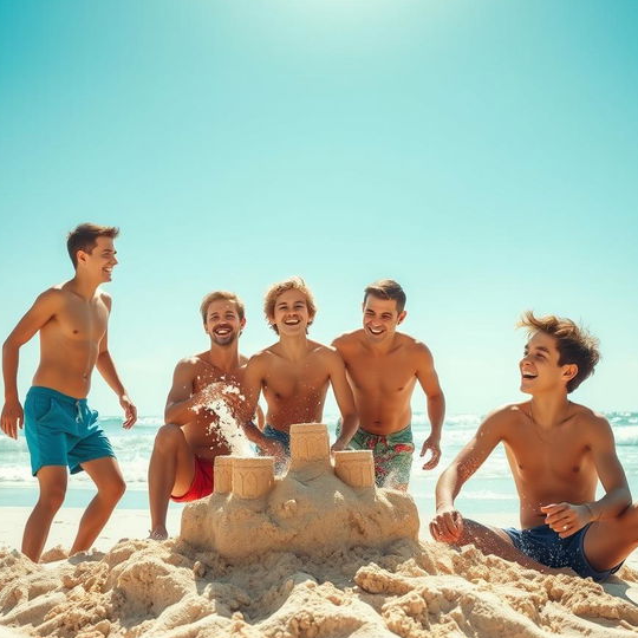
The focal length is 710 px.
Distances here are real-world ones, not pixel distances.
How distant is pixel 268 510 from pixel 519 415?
1714 mm

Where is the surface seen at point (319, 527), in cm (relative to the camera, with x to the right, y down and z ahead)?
(0, 83, 282)

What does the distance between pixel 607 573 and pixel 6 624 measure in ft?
9.16

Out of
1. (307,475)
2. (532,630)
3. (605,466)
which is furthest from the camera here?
(605,466)

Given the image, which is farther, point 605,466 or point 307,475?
point 605,466

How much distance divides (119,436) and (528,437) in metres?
20.3

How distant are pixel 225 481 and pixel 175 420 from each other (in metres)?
1.45

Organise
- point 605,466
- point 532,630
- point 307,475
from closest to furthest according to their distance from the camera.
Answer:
point 532,630 < point 307,475 < point 605,466

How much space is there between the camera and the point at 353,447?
4.89 metres

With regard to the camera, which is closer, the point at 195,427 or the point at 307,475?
the point at 307,475

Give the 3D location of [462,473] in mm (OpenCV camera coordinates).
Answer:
(767, 826, 3798)

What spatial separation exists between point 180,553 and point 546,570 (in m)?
1.81

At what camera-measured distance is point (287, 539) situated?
2.81 meters

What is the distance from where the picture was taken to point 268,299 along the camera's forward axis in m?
4.58

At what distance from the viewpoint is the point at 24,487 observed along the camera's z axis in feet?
36.7

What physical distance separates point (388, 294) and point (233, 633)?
2.82 meters

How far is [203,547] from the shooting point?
296 cm

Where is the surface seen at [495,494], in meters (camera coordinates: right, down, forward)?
(2.51, 2.50, 10.12)

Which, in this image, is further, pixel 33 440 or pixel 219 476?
pixel 33 440

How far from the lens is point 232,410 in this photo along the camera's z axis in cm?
449

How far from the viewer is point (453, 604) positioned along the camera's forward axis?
8.30ft

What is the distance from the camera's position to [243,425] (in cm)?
438

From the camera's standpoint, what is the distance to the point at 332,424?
2202cm
